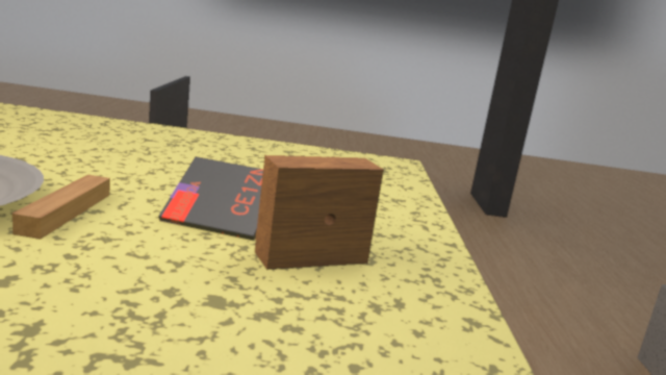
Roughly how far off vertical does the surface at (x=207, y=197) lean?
61°
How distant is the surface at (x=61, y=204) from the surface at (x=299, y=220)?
19.1 cm
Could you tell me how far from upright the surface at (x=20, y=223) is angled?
0°
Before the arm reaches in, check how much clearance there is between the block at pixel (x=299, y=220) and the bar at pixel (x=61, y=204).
15.4 cm
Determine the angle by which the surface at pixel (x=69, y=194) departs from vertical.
89°
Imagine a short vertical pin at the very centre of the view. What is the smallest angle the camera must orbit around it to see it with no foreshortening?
17°
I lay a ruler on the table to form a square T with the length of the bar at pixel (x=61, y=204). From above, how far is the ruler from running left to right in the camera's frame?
3°
